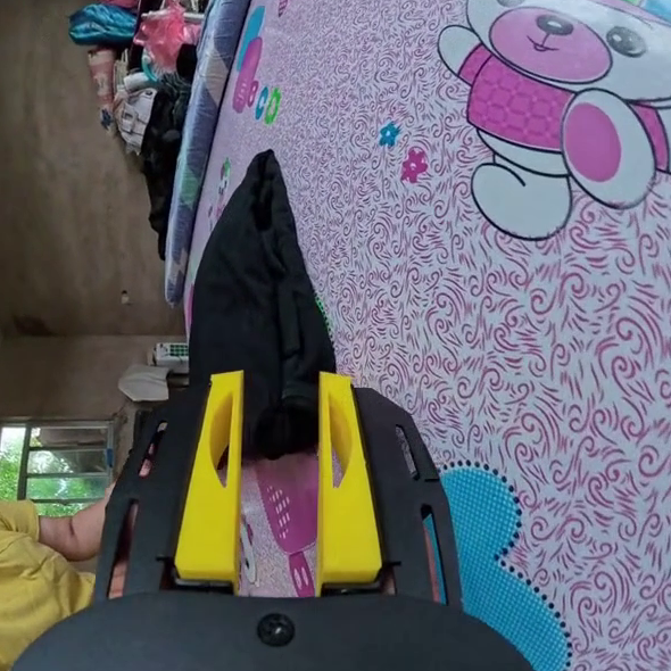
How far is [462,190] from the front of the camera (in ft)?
0.423

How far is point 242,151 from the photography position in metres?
0.431

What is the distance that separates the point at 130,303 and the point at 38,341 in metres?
1.393

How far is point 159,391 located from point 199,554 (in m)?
3.181

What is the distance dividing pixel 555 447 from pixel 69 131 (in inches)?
116.66

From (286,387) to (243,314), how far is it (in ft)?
0.282

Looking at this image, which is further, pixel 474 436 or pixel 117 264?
pixel 117 264

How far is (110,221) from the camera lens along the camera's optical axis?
2273 mm

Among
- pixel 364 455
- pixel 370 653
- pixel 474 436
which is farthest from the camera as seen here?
pixel 474 436

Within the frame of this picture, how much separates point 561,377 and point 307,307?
165 mm

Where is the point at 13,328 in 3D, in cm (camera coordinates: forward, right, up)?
(254.4, -375.5, 24.5)

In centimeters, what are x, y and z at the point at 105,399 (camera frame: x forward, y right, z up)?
(275.6, -241.5, -62.8)

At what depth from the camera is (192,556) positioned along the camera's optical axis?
0.052 metres

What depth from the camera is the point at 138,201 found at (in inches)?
88.98

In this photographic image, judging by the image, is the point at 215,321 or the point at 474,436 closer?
the point at 474,436

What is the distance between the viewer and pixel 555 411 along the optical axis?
94 mm

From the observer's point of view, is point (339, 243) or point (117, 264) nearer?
point (339, 243)

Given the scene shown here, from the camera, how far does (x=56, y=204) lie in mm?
1935

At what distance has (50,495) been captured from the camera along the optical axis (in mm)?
2038

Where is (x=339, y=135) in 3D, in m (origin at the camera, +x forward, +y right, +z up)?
(0.209, 0.008, 0.142)

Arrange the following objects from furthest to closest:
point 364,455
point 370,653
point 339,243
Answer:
point 339,243
point 364,455
point 370,653

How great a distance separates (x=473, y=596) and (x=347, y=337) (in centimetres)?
15.3

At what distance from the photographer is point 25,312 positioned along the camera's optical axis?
2.492m
